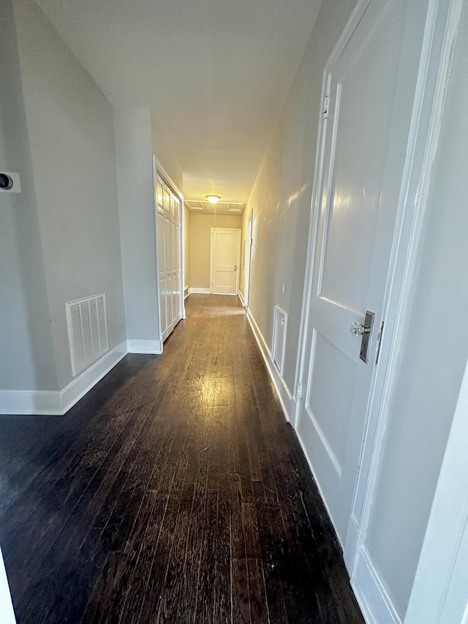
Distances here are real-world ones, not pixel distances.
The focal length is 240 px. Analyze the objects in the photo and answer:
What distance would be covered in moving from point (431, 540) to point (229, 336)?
326cm

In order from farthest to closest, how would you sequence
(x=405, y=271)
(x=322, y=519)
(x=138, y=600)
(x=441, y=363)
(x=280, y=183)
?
1. (x=280, y=183)
2. (x=322, y=519)
3. (x=138, y=600)
4. (x=405, y=271)
5. (x=441, y=363)

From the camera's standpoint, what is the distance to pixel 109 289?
2514mm

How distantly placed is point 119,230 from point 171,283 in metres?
1.17

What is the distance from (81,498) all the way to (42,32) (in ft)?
9.00

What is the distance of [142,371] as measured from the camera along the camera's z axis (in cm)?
254

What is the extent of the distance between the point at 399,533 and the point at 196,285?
26.4ft

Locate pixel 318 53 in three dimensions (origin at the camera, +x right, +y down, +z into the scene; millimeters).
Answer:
(512, -1566, 1467)

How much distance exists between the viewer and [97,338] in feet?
7.52

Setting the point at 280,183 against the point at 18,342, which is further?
the point at 280,183

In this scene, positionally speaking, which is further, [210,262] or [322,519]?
[210,262]

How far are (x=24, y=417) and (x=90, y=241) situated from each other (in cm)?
146

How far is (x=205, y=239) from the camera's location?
8.03 m

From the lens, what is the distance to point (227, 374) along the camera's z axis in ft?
8.29

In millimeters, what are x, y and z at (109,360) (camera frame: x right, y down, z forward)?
(-1302, 504, 2525)

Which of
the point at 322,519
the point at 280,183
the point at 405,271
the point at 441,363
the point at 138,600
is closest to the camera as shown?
the point at 441,363

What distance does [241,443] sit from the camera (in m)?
1.57

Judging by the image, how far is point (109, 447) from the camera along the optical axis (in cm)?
150

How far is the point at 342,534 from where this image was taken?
1.00 meters

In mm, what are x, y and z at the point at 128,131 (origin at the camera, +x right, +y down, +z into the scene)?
(-1094, -1871, 2504)

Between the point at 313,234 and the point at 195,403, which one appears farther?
the point at 195,403

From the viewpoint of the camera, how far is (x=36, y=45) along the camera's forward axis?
1498mm

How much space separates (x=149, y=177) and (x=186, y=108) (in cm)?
76
